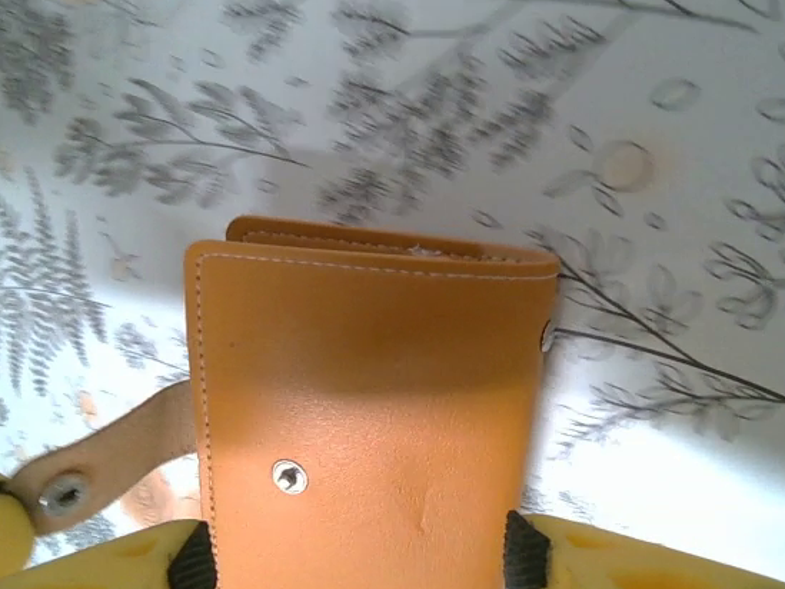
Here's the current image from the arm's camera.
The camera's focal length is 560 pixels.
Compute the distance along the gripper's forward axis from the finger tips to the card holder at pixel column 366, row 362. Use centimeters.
I'd say 3.2 cm.
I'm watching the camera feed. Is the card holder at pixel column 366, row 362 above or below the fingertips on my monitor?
In the picture, the card holder at pixel column 366, row 362 is above the fingertips.
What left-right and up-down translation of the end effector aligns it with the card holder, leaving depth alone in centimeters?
0.2 cm right and 1.7 cm up to line up with the card holder.
